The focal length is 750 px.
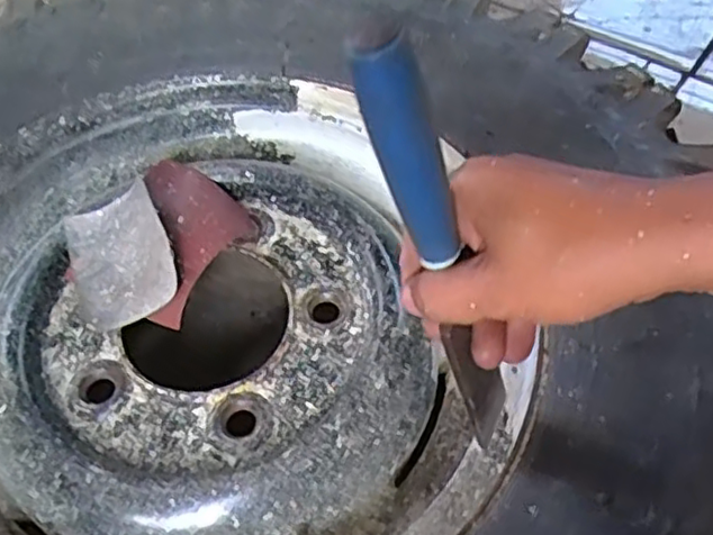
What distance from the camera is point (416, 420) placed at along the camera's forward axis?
0.476 meters

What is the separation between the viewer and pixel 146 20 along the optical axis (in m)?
0.618

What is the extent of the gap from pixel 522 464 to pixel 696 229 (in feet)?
0.653

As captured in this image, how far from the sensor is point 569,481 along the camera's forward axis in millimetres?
392

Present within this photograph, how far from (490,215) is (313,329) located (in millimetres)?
236

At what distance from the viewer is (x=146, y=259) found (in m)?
0.514

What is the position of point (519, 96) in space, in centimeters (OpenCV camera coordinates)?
(12.0, -12.7, 55.0)

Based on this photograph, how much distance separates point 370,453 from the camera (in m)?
0.451

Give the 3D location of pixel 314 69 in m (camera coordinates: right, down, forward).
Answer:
(-0.035, -0.163, 0.612)

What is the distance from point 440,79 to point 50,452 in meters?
0.373

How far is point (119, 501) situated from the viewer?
426 millimetres

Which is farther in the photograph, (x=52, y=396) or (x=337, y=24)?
(x=337, y=24)

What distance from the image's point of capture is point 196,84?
24.38 inches

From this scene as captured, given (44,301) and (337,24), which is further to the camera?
(337,24)

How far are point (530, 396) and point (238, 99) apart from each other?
13.54 inches

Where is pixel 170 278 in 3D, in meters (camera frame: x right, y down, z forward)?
(-0.124, 0.007, 0.496)

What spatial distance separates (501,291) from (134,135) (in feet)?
1.375

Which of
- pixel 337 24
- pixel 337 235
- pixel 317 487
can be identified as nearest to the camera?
pixel 317 487

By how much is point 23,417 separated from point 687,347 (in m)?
0.395

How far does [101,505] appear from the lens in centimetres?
42.7

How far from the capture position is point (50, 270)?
524 millimetres

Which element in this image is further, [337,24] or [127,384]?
[337,24]

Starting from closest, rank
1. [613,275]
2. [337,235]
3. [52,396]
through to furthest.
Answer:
[613,275]
[52,396]
[337,235]
